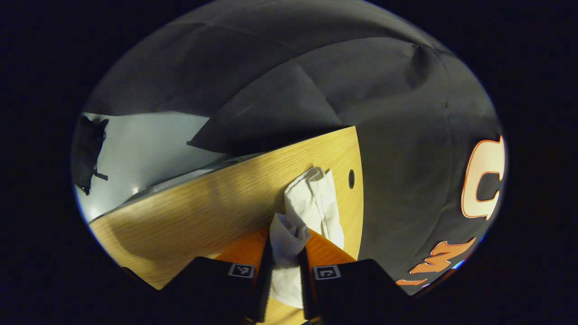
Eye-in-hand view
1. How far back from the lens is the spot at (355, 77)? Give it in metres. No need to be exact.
about 0.31 m
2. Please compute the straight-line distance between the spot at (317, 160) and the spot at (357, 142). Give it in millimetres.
about 320 mm
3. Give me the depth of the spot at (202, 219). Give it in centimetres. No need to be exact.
about 9 cm
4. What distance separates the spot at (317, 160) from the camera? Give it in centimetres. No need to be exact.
about 23 cm
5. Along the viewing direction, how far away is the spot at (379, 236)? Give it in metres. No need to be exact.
about 0.54 m
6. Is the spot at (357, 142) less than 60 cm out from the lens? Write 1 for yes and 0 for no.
1
